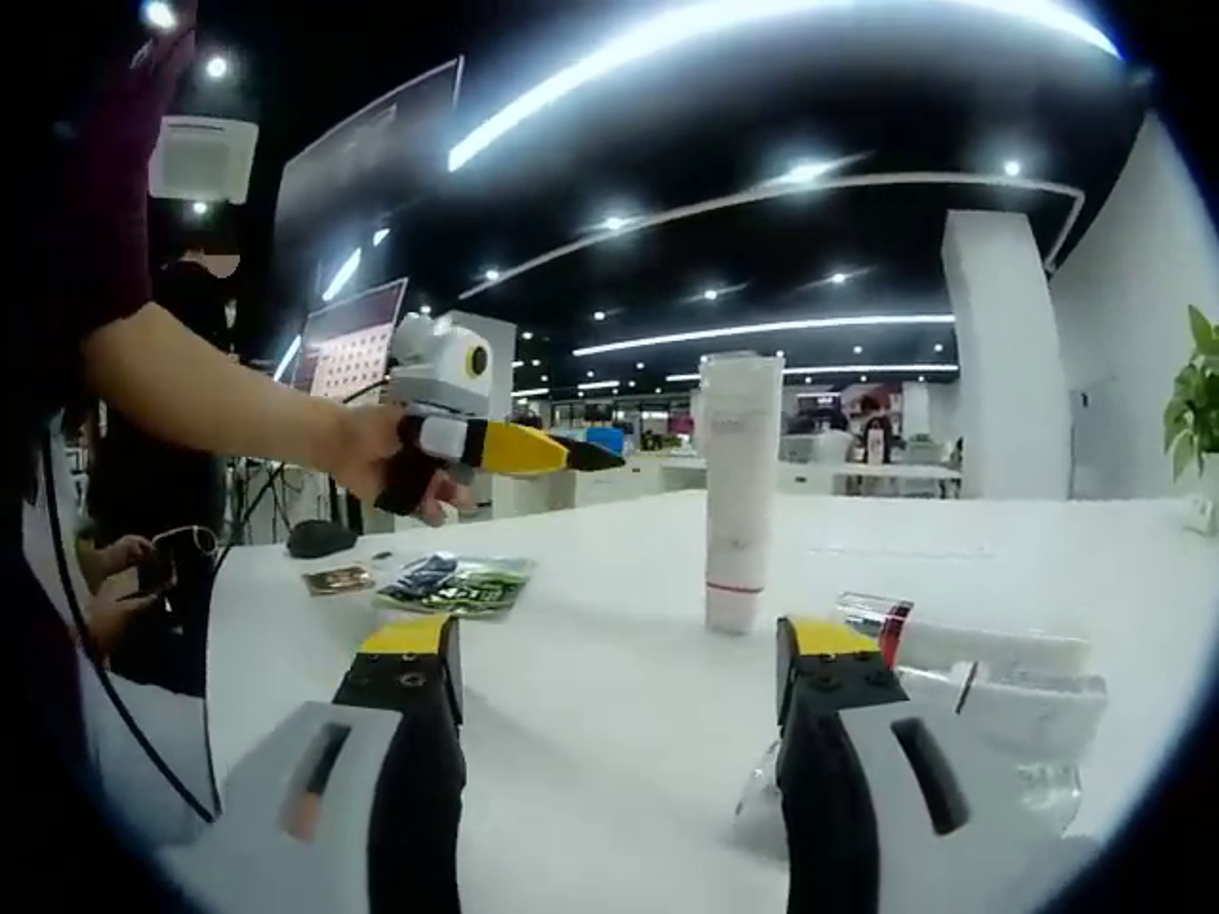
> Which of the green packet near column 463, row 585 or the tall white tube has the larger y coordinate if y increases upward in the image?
the tall white tube
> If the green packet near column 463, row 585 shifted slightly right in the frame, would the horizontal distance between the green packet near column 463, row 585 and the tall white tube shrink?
yes
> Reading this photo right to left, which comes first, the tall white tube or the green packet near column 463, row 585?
the tall white tube
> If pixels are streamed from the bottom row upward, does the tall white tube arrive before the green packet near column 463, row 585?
no
